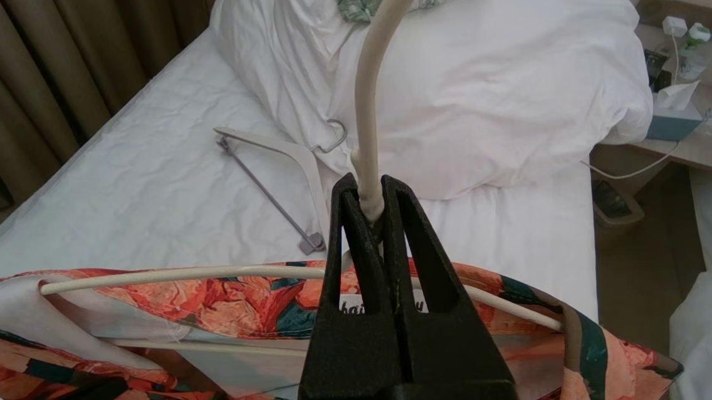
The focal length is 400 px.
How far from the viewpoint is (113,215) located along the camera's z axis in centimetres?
82.8

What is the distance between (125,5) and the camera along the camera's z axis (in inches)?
63.05

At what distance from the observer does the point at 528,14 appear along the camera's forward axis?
85.3 cm

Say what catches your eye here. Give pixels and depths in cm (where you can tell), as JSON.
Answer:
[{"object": "thicker grey-white hanger", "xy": [281, 172]}, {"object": "pillows", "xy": [475, 102], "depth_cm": 83.0}, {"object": "cream wire hanger", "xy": [192, 273]}]

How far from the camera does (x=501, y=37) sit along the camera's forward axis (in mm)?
834

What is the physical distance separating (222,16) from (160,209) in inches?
23.01

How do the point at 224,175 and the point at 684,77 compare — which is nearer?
the point at 224,175

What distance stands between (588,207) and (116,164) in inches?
44.28

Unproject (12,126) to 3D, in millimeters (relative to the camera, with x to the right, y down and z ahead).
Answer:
(-1115, -238, 1272)

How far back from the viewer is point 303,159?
90.6 cm

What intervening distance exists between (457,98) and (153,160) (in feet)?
2.275

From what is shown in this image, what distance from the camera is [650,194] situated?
1546mm

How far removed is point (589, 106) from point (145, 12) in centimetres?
164.5

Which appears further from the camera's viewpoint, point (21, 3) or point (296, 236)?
point (21, 3)

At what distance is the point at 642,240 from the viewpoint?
1.606m

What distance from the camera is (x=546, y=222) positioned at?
937mm

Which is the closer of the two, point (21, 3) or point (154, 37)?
point (21, 3)

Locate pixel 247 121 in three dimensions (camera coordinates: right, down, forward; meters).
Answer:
(-0.278, -0.201, 1.033)
